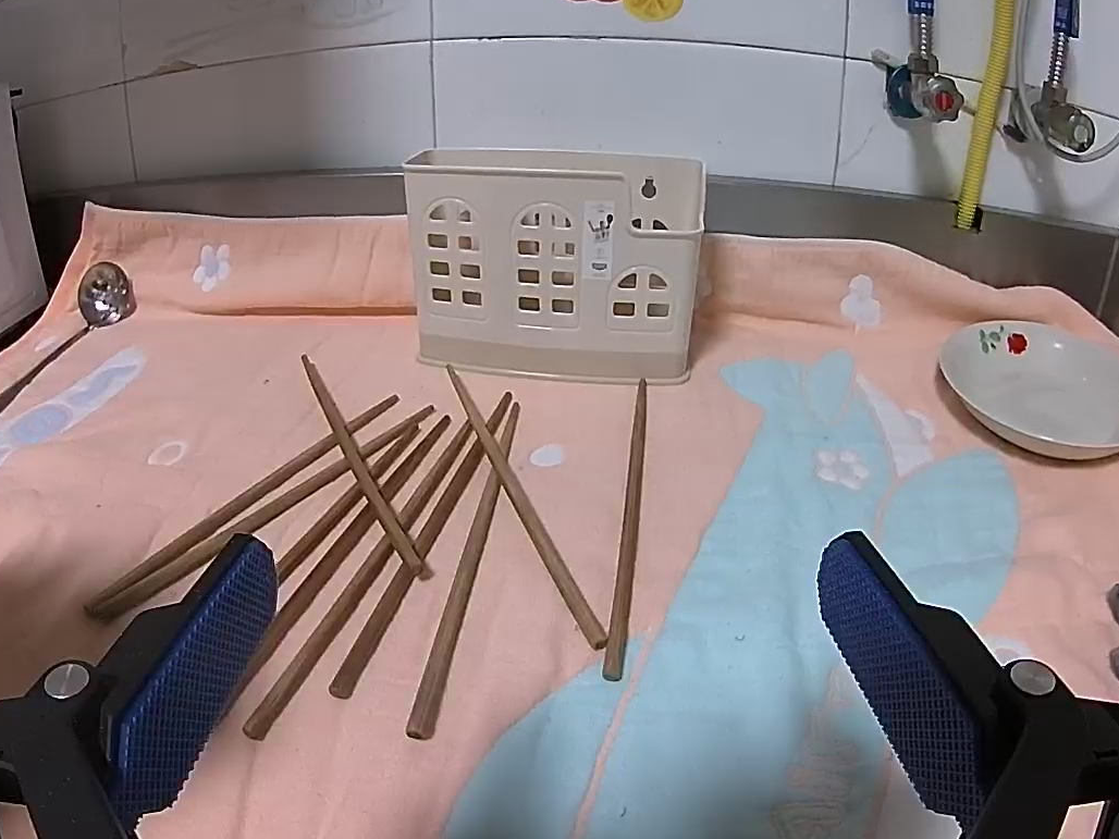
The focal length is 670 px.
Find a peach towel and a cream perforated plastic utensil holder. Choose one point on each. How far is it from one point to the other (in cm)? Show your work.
Peach towel: at (283, 831), depth ≈ 17.3 cm
Cream perforated plastic utensil holder: at (552, 266), depth ≈ 42.3 cm
Offset in the image plane ≈ 23.8 cm
Depth offset = 42.3 - 17.3 = 25.0 cm
Distance = √(offset in the image plane² + depth offset²) = √(23.8² + 25.0²) = 34.5 cm
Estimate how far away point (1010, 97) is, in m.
0.43
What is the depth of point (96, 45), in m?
0.52
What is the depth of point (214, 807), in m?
0.18
